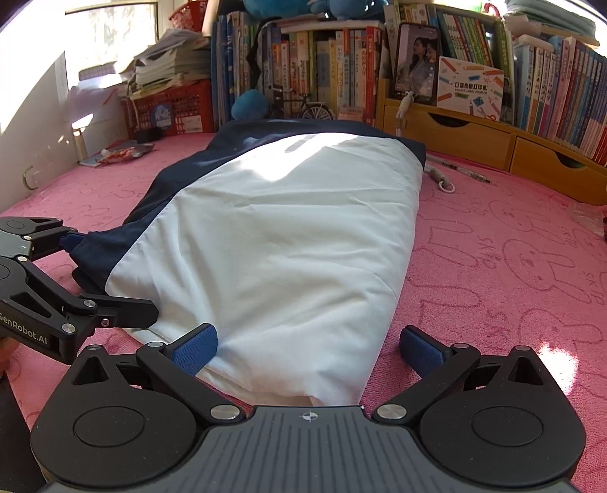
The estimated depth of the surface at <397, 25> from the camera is 37.5cm.
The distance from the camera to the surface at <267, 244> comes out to 16.8cm.
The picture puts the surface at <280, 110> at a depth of 52.9cm.
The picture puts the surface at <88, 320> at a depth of 10.6cm.
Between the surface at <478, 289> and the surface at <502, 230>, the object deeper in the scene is the surface at <502, 230>.
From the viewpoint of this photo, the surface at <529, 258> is 21.3cm away.
